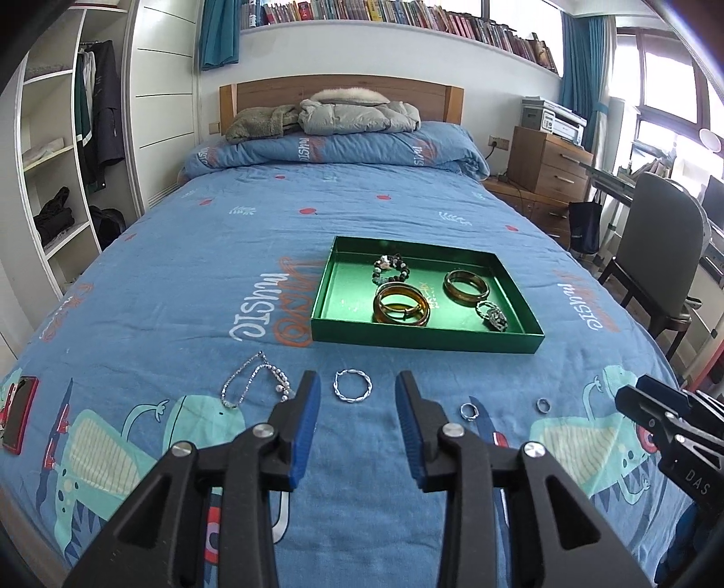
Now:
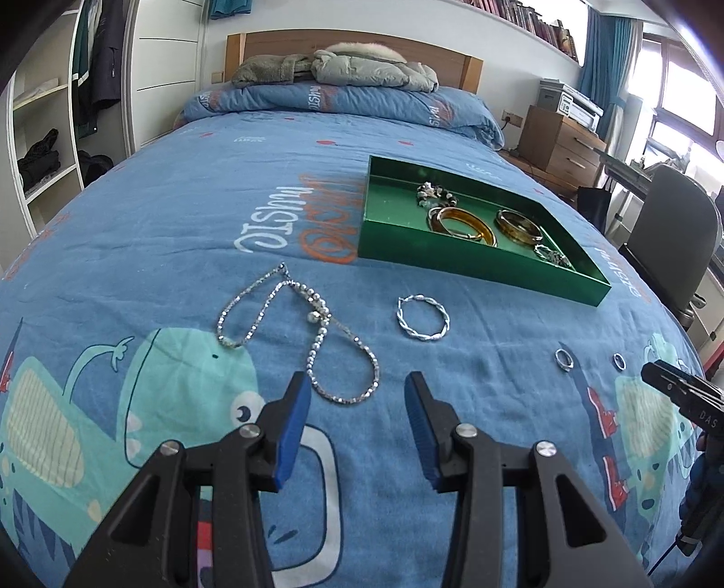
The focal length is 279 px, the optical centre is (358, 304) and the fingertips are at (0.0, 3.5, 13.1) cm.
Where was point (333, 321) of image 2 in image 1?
[291, 391]
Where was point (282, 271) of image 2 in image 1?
[261, 355]
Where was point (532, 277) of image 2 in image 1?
[454, 343]
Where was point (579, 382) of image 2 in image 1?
[485, 429]
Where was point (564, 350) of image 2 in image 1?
[472, 404]
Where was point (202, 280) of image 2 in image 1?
[208, 362]
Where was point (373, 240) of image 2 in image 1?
[321, 331]
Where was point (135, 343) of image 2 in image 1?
[170, 405]
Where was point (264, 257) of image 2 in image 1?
[249, 344]
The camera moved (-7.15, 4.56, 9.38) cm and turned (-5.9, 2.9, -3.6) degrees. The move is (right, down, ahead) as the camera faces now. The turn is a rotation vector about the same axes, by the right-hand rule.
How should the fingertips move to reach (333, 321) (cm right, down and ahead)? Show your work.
Same point in image 1: (291, 391)
Lens distortion: too large to triangulate
Depth ≈ 18.4 cm
Right of the camera = (x - centre x) × depth / focal length = (333 - 358) × 18.4 / 279 = -1.6 cm
Down from the camera = (y - centre y) × depth / focal length = (321 - 304) × 18.4 / 279 = 1.1 cm
From the fingertips = (right, down, depth) - fingertips = (-1.6, 1.1, 18.4) - (0.0, 3.5, 13.1) = (-1.6, -2.4, 5.3) cm
Would closing now pinch that exact spot? no
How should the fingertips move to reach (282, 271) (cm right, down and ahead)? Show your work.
Same point in image 1: (261, 355)
Lens distortion: too large to triangulate
Depth ≈ 20.9 cm
Right of the camera ≈ -5.9 cm
Down from the camera ≈ -2.6 cm
From the fingertips = (right, down, depth) - fingertips = (-5.9, -2.6, 20.9) - (0.0, 3.5, 13.1) = (-5.9, -6.1, 7.8) cm
Would closing now pinch that exact spot? no
